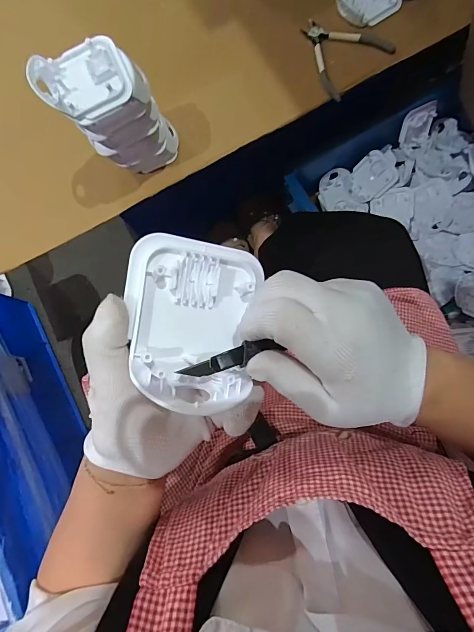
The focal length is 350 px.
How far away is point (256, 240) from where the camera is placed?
842 mm

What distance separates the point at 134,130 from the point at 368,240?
0.37m

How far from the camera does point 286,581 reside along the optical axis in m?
0.22

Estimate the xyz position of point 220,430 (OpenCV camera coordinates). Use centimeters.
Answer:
(-2.1, 14.2, 44.1)

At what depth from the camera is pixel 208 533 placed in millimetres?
254

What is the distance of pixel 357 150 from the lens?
0.76 meters

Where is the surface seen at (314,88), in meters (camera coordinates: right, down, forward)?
(0.121, -0.355, 0.555)

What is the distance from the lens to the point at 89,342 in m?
0.20

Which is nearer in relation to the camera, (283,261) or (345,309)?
(345,309)

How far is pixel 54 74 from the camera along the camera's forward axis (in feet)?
1.34

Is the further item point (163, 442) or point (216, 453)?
point (216, 453)

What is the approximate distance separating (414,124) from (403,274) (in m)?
0.43

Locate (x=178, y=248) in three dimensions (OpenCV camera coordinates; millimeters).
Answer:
(-37, -42, 222)

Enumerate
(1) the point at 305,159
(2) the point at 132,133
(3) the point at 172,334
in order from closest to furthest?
(3) the point at 172,334
(2) the point at 132,133
(1) the point at 305,159

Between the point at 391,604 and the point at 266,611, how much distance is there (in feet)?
0.24

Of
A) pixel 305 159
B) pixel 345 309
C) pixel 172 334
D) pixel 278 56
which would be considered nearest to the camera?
pixel 345 309

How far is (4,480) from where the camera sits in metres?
0.59

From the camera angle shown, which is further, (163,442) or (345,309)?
(163,442)

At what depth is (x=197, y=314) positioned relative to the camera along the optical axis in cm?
23.0

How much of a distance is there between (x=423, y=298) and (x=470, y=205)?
42.7 cm

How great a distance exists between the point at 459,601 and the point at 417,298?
1.103ft

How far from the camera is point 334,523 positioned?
0.24 m

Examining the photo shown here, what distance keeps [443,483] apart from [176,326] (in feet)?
0.68
